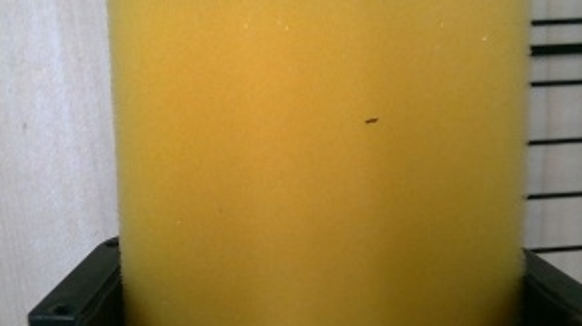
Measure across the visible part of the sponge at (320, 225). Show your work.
Actual size ≈ 6.3 cm
Opposite edges: (121, 225), (520, 225)
Size in the image = 520 − 121 = 399 px
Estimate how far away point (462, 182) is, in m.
0.061
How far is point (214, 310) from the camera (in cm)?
6.3
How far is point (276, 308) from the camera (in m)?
0.062
